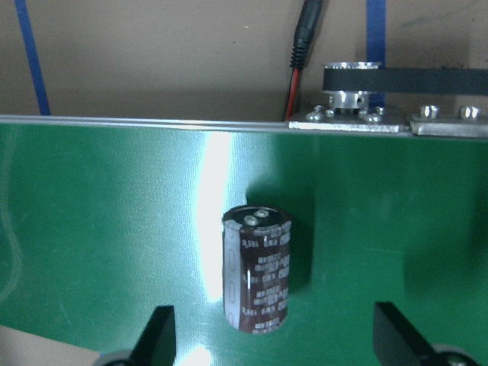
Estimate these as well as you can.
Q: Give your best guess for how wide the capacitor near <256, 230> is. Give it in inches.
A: 1.1 inches
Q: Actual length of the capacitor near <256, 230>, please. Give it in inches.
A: 2.2 inches
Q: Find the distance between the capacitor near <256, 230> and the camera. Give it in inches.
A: 5.6 inches
